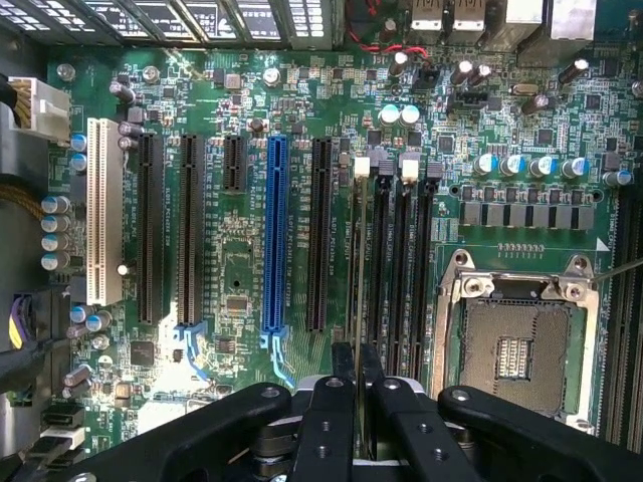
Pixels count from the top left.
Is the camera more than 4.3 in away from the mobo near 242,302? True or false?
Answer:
True.
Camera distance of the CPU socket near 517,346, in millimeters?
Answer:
187
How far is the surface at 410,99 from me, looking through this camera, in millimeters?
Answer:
183
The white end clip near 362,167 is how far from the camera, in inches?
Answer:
7
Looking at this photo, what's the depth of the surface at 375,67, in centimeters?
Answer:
18
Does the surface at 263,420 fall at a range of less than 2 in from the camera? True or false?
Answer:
False.
